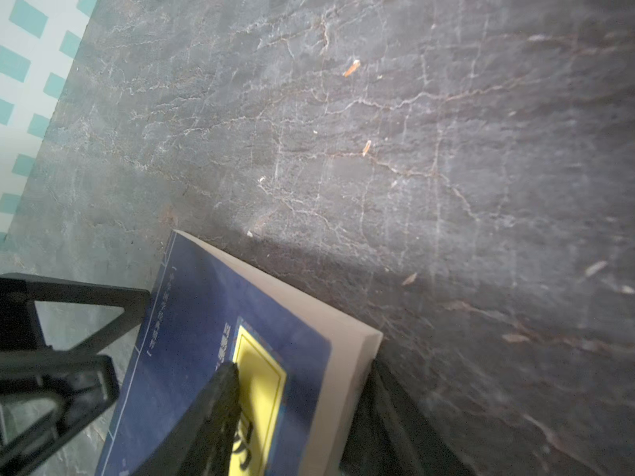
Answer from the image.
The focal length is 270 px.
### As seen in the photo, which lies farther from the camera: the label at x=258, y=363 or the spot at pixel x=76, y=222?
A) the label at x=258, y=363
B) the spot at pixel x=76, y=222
B)

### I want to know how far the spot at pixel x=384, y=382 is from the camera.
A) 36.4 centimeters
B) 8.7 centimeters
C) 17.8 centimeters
B)

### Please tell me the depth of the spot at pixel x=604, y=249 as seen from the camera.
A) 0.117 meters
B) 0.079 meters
B)

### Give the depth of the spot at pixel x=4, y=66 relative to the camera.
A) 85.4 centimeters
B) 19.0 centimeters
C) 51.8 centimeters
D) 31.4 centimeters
D)

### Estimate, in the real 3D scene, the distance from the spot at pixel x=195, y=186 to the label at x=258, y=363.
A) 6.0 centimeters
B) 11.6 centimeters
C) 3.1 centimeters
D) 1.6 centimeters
B)

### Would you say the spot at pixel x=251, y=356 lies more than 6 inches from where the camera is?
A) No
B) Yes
A)

